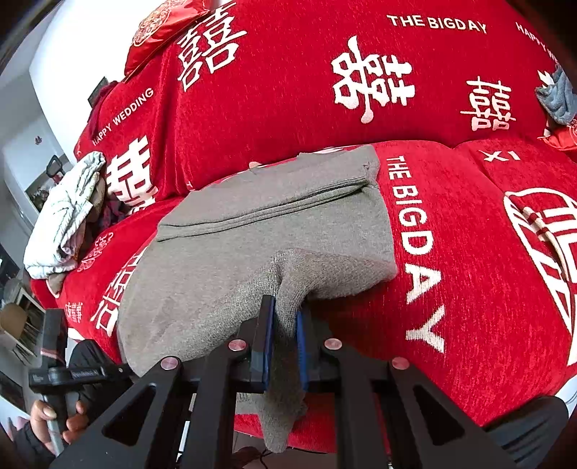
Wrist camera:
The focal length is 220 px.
Comparing how far pixel (190, 79) and pixel (371, 178) are from the camera, the farther is pixel (190, 79).
Comparing how far pixel (434, 315) and pixel (157, 328) are from the camera, the farther is pixel (157, 328).
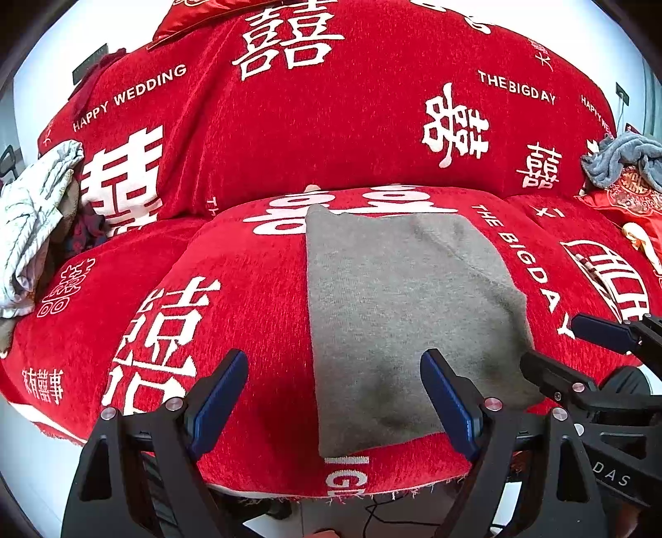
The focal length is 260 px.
Comparing how far pixel (145, 109) and pixel (407, 313) are from the camera, the farther is pixel (145, 109).
Comparing how far pixel (471, 140) and pixel (291, 468) are from the camera, the farther is pixel (471, 140).
